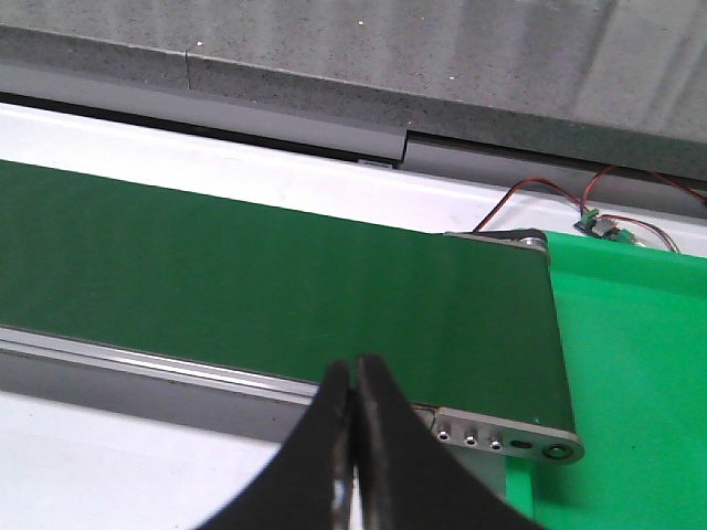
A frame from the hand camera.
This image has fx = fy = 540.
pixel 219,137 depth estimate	60cm
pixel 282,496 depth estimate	7cm
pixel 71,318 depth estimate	32cm
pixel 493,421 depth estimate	29cm
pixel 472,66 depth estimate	58cm
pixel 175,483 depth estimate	32cm
